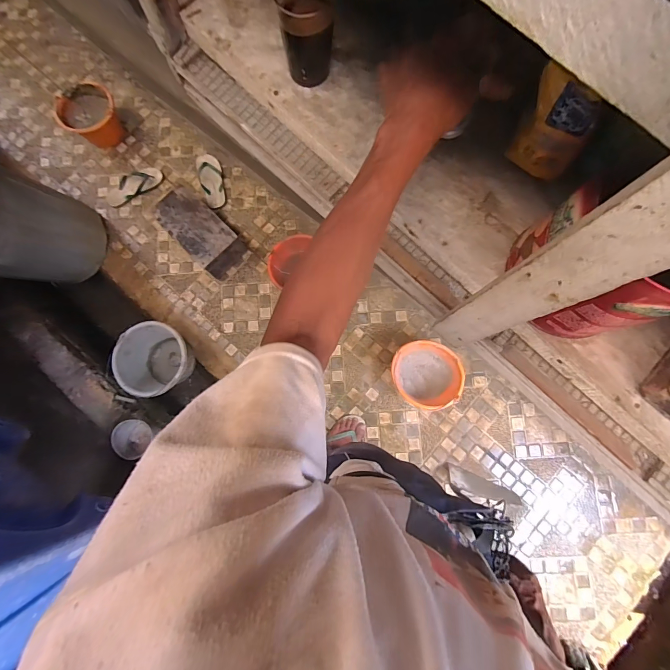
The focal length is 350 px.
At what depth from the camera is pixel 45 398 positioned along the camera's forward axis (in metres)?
1.105

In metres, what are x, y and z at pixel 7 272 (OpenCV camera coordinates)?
(-1.074, -0.206, 1.158)

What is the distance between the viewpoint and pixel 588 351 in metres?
0.412

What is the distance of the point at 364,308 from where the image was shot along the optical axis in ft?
4.735

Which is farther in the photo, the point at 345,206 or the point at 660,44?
the point at 345,206

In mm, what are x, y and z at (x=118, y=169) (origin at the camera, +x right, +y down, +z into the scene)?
(-931, -712, 1522)

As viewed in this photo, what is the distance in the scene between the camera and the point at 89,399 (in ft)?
3.967

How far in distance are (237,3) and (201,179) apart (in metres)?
1.159

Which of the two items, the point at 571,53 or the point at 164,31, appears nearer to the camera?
the point at 571,53

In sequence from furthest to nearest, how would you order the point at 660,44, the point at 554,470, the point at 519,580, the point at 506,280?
the point at 554,470, the point at 519,580, the point at 506,280, the point at 660,44

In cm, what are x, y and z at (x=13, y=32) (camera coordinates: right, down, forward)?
(-145.0, -136.3, 159.0)

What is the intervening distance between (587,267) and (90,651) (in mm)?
302

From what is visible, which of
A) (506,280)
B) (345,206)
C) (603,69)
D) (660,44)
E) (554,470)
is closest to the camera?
(660,44)

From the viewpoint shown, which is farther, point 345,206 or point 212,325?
point 212,325

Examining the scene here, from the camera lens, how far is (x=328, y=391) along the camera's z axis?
140.8cm

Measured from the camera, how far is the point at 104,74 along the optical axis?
5.121 feet

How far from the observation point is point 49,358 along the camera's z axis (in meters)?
1.249

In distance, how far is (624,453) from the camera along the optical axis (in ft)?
1.402

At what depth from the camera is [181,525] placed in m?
0.141

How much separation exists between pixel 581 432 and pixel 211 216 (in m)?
1.346

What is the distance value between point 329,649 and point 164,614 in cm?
6.8

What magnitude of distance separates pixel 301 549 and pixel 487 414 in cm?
135.3

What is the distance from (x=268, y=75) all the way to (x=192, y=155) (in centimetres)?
128.8
